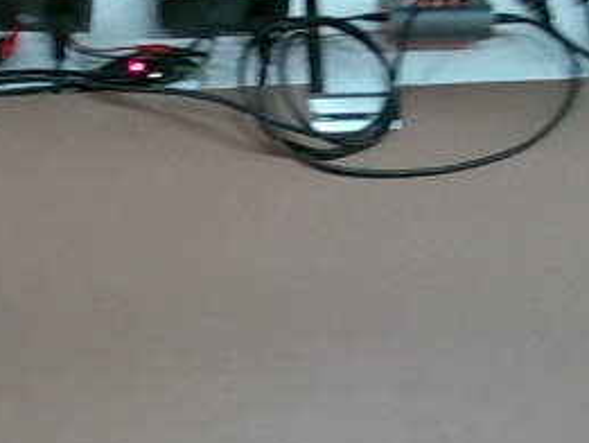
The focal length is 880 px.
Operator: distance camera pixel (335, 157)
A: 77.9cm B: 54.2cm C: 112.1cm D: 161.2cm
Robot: A: 77.9cm
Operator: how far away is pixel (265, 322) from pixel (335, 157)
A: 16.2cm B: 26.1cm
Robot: A: 16.2cm
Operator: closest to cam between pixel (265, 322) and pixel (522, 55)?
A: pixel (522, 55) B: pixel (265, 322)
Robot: B: pixel (265, 322)
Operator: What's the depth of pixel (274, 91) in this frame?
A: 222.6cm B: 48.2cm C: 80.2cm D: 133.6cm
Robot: C: 80.2cm
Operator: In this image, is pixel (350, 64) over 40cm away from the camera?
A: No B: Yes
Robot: B: Yes
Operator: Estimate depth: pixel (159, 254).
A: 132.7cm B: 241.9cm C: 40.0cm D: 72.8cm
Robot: D: 72.8cm
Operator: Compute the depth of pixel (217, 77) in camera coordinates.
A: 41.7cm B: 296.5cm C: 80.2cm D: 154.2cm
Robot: C: 80.2cm
